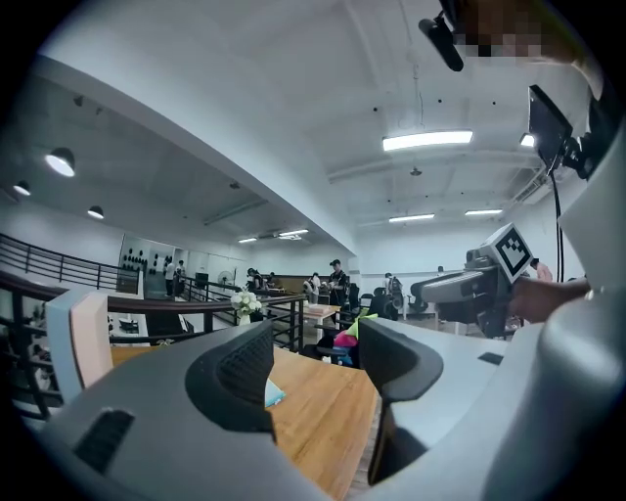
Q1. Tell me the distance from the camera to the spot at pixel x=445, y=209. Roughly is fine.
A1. Approximately 3.6 metres.

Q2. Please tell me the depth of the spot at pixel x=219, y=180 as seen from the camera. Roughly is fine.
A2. Approximately 3.0 metres.

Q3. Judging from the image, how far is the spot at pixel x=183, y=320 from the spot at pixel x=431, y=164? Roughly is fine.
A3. Approximately 7.3 metres.

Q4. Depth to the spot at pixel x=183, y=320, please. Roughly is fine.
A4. Approximately 3.3 metres.

